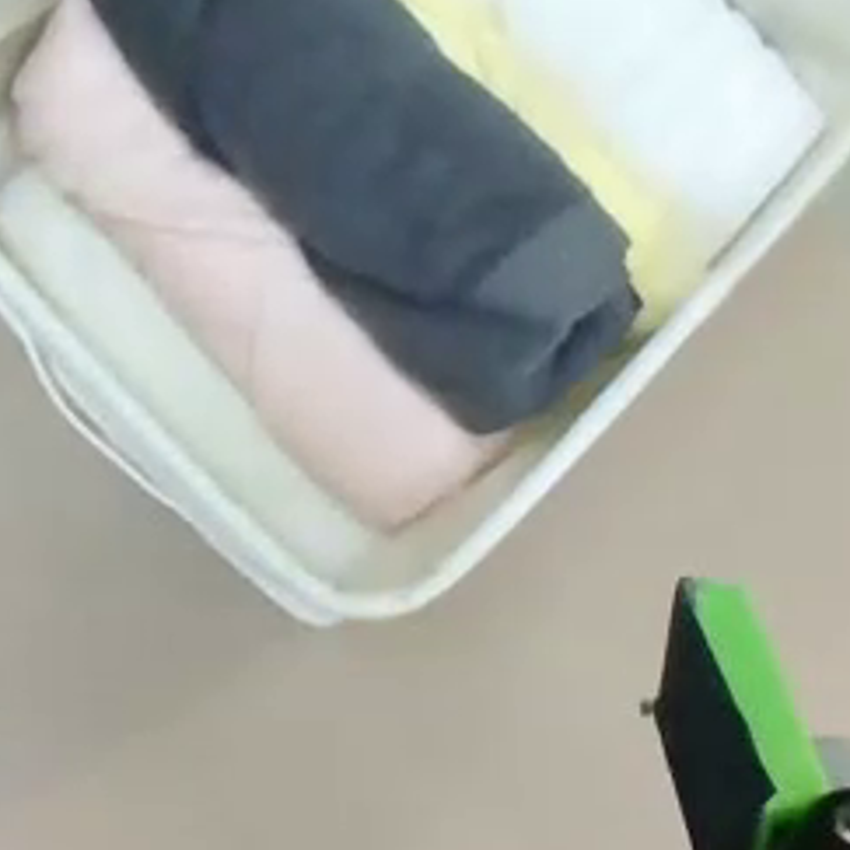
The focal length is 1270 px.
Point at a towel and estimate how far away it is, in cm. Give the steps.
Pixel: (442, 222)
Edge pixels: (274, 215), (443, 58)
Apparent span = sqrt((443 - 274)^2 + (215 - 58)^2) = 231 px
Physical span ≈ 7.0 cm
Distance from the camera = focal length * physical span / apparent span = 1270 * 7.0 / 231 = 38.5 cm
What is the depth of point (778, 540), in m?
0.484
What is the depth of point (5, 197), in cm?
47.6
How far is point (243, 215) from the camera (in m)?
0.418
